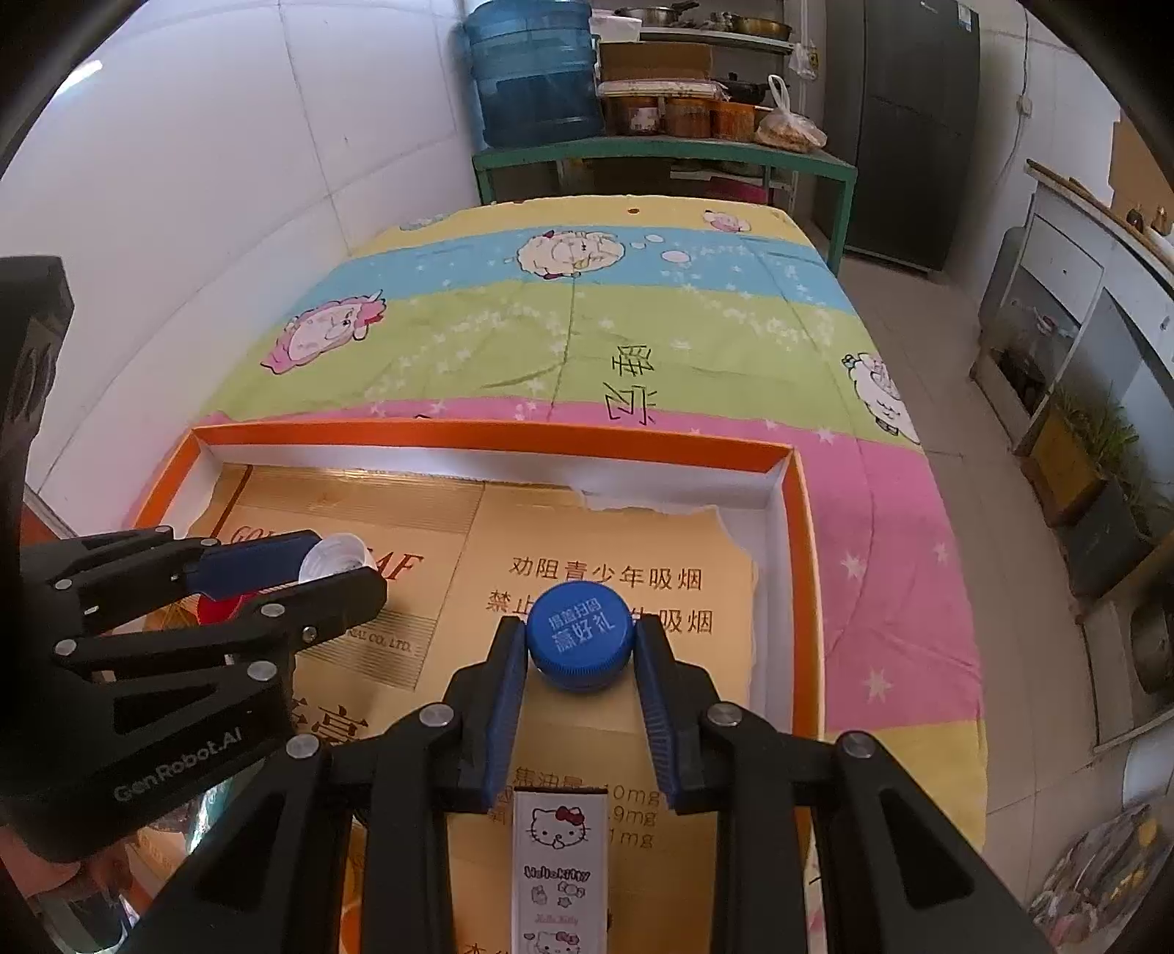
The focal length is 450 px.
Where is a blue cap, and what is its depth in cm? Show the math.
Location: (582, 638)
Edges: (580, 580), (580, 693)
Size in the image = 693 − 580 = 113 px
Physical size ≈ 3.2 cm
Depth = focal length × physical size ÷ size in the image = 450 × 3.2 ÷ 113 = 12.7 cm
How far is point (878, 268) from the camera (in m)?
1.413
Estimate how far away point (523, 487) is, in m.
0.174
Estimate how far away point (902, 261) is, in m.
1.406
